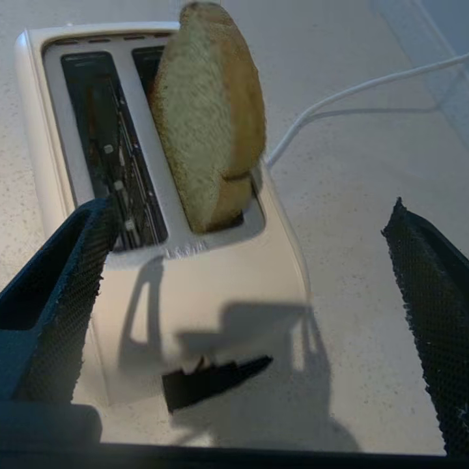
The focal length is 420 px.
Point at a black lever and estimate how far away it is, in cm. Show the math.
Location: (210, 382)
Opposite edges: (164, 396), (267, 355)
Size in the image = sqrt((267 - 164)^2 + (396 - 355)^2) = 111 px
Actual size: about 5.8 cm
Depth = focal length * actual size / size in the image = 420 * 5.8 / 111 = 21.9 cm
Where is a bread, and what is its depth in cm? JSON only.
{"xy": [210, 117], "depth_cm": 18.7}
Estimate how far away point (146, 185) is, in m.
0.22
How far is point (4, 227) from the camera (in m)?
0.36
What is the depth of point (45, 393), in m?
0.08
